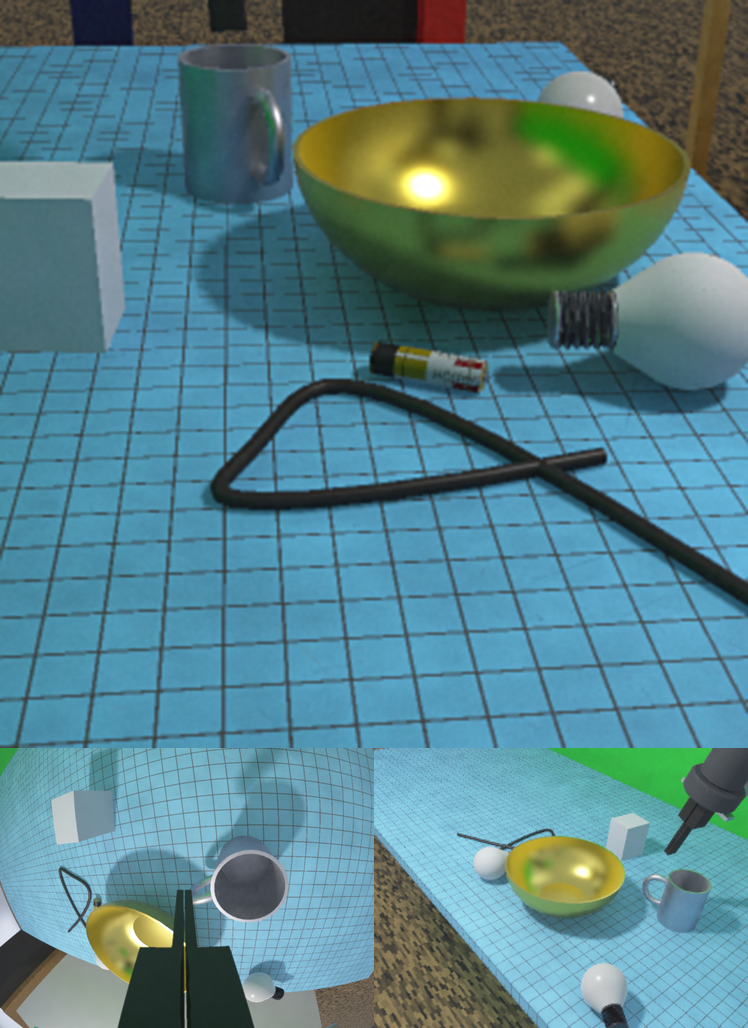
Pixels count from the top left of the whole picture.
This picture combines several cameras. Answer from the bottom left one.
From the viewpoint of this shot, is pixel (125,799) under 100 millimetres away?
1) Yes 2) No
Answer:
2)
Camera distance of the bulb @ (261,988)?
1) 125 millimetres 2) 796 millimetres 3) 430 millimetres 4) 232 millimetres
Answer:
4)
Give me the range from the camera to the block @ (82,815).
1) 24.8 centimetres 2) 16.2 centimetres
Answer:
2)
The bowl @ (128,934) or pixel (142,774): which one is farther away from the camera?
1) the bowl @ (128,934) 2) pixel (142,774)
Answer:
1)
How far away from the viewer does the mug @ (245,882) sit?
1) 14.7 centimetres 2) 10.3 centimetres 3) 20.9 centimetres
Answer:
3)
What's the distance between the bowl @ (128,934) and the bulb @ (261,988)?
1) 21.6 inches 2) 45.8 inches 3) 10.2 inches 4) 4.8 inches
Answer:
3)
